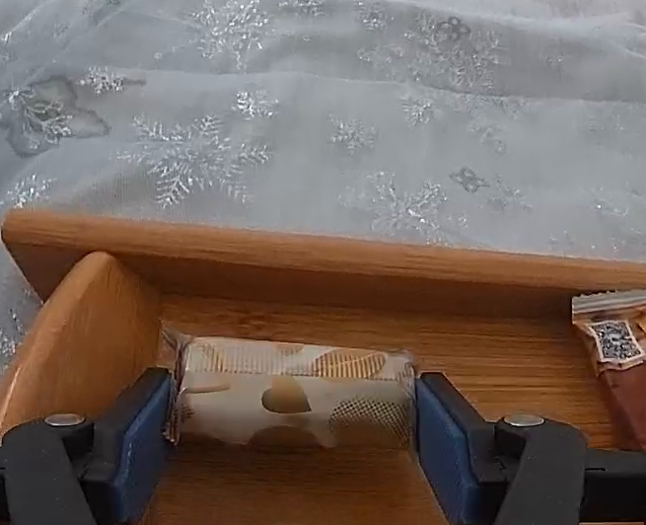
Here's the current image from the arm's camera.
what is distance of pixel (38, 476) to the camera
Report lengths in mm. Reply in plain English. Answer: The camera is 87 millimetres from pixel (38, 476).
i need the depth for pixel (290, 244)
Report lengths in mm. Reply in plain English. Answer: Approximately 192 millimetres.
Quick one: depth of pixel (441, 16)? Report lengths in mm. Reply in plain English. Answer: Approximately 309 millimetres.
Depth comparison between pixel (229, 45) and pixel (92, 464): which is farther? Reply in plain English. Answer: Pixel (229, 45) is farther.
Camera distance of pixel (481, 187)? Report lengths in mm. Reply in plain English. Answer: It's 259 millimetres away.
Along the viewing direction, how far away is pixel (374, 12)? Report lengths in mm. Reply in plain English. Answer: 305 millimetres from the camera.
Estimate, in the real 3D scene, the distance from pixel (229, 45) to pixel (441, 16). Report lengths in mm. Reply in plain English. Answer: Around 96 millimetres, point to point.
